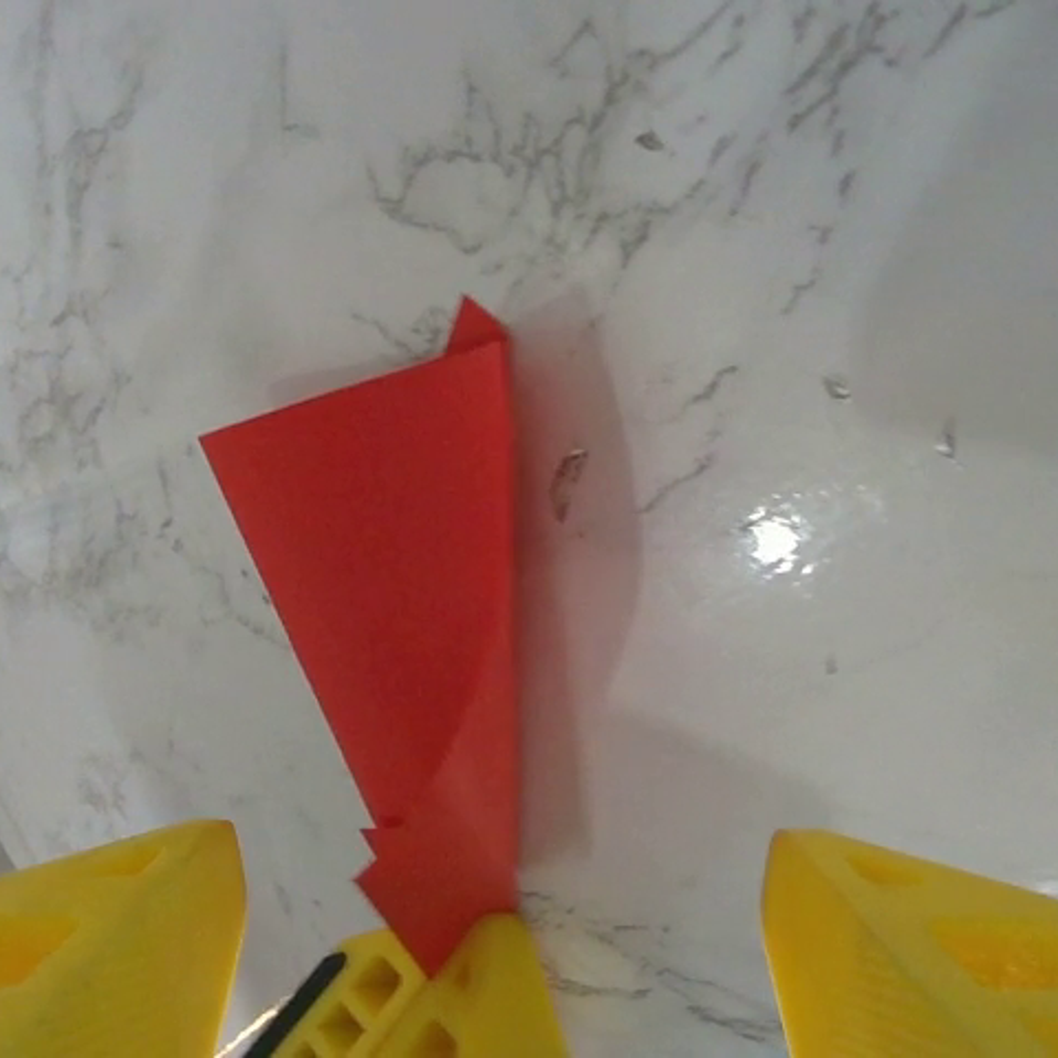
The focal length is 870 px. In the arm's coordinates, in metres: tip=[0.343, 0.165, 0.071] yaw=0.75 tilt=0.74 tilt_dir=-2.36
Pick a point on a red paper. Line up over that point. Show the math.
Red paper: at (371, 494)
Going straight down, the gripper lands at: (766, 651)
Offset right in the image ≈ -0.079 m
Offset up in the image ≈ 0.006 m
Image right, in the arm's axes = (cos(yaw), sin(yaw)) = (cos(0.75), sin(0.75)) = (0.732, 0.682)
Image up, in the arm's axes = (-sin(yaw), cos(yaw)) = (-0.682, 0.732)
Move = offset right × image right + offset up × image up = -0.079 × (0.732, 0.682) + 0.006 × (-0.682, 0.732) = (-0.062, -0.049) m
Goal = tip + move = (0.343, 0.165) + (-0.062, -0.049) = (0.281, 0.116) m
Length of the move = √((-0.062)² + (-0.049)²) = 0.079 m
Lined up already (within 0.02 m)? 0.079 ≥ 0.02, so no
